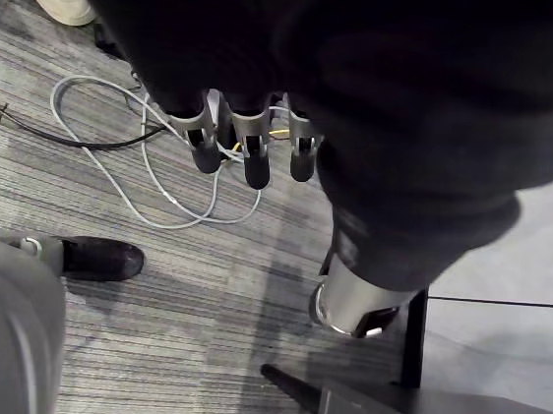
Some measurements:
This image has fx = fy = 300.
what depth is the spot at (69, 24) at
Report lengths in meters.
0.563 m
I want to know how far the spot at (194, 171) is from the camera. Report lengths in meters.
0.614 m
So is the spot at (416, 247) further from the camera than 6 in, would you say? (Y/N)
N
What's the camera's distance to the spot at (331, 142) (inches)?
2.4 in
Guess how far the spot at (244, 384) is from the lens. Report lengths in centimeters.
56.7 cm
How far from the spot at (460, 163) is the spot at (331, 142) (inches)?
0.9 in
